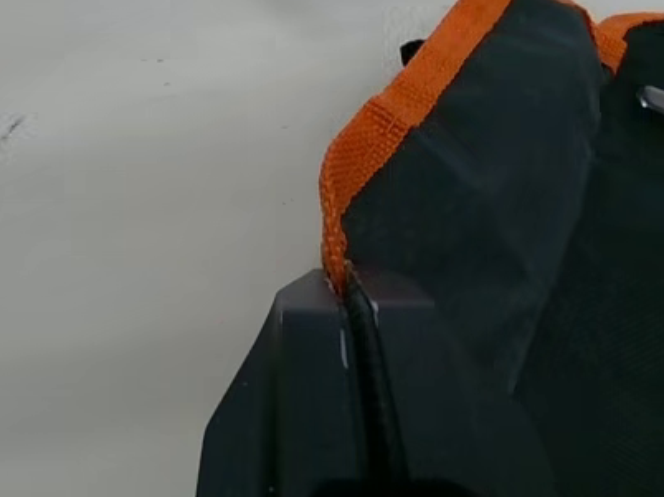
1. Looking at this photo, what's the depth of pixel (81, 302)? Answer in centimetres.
12.0 cm
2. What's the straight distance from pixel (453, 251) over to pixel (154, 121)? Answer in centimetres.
8.0 cm
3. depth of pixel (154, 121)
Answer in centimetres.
15.5 cm
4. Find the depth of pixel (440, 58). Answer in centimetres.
14.2 cm
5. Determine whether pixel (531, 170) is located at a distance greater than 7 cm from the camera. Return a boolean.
true
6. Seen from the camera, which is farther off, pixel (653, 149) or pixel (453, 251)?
pixel (653, 149)
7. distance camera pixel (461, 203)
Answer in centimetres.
13.1 cm
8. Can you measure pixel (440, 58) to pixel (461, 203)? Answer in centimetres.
3.4 cm
